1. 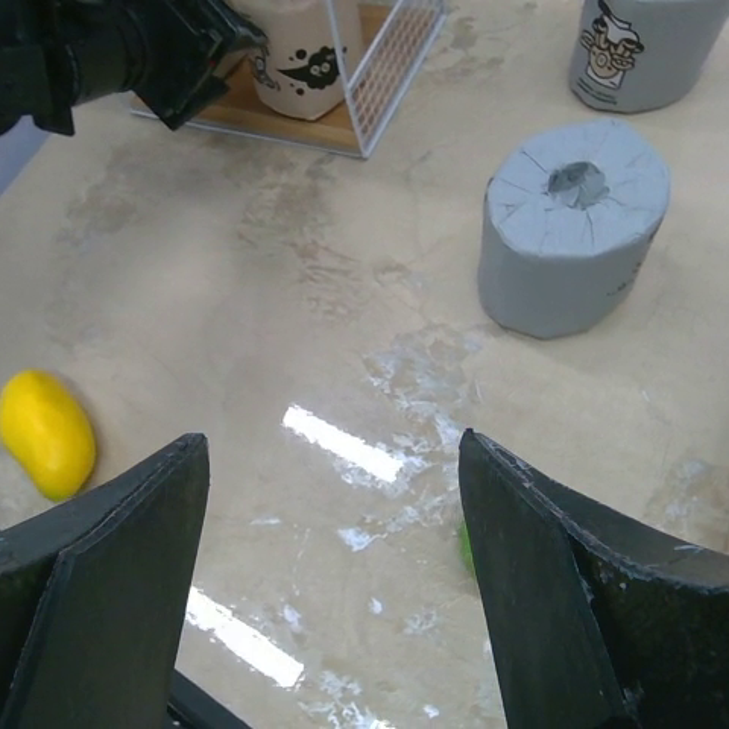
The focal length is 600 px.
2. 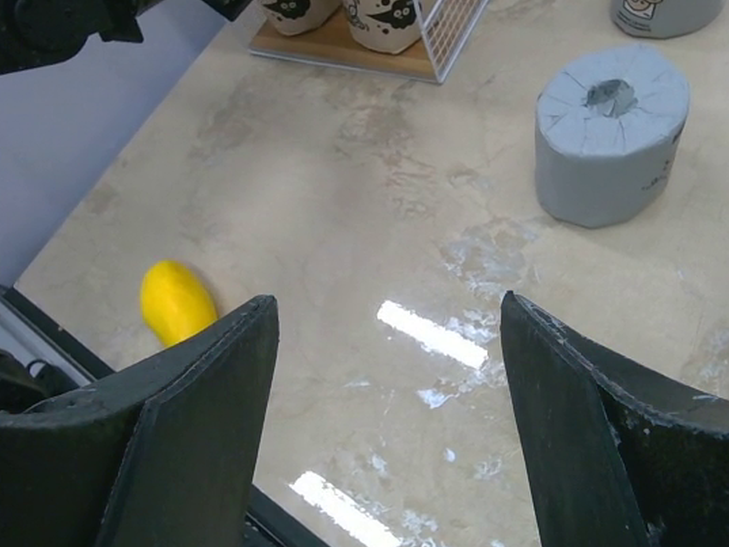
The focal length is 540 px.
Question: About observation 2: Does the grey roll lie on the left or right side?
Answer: right

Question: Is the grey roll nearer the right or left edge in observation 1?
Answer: right

